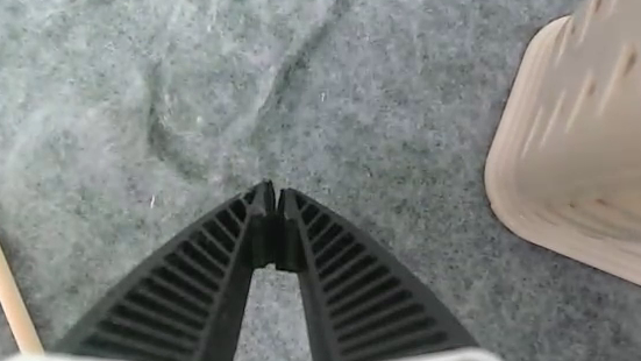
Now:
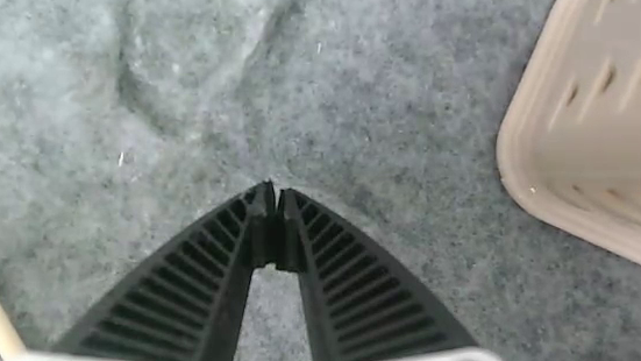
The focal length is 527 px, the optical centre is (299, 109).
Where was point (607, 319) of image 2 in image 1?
[599, 332]
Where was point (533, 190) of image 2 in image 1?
[520, 214]
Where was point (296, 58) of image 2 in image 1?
[303, 107]
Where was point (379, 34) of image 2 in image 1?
[375, 82]
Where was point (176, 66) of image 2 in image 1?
[199, 119]
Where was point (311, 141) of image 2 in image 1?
[319, 179]
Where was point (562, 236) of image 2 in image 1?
[550, 256]
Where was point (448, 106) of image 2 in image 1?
[439, 143]
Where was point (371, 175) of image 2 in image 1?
[374, 207]
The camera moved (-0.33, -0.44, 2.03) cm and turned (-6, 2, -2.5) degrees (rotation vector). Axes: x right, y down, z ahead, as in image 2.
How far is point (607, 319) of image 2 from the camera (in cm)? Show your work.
In image 1: (599, 332)
Lens distortion: small
With the camera's turn undone = (599, 332) rotated by (6, -2, 2.5) degrees = (556, 278)
Shift in x = 556 - 607 = -51 px
Pixels from centre = 556 - 299 = 257 px
Depth = (focal length * move right - pixels from centre * move ahead) / shift = (527 * (-0.33) - 257 * 2.03) / (-51) = (-173.91 - 521.71) / (-51) = -695.62 / (-51) = 13.6 cm
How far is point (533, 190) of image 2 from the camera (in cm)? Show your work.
In image 1: (520, 214)
Lens distortion: small
With the camera's turn undone = (520, 214) rotated by (6, -2, 2.5) degrees = (492, 165)
Shift in x = 492 - 533 = -41 px
Pixels from centre = 492 - 299 = 193 px
Depth = (focal length * move right - pixels from centre * move ahead) / shift = (527 * (-0.33) - 193 * 2.03) / (-41) = (-173.91 - 391.79) / (-41) = -565.7 / (-41) = 13.8 cm
